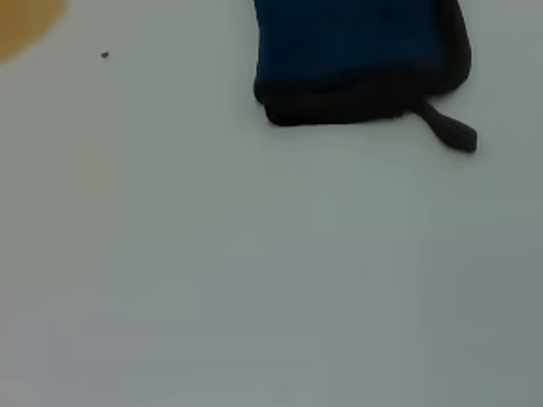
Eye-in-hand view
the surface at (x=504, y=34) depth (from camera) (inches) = 23.0
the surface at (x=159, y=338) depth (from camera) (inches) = 20.2
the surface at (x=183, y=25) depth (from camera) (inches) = 23.8
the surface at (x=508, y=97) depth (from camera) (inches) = 22.2
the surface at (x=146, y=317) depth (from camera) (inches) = 20.4
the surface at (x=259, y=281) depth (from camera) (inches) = 20.6
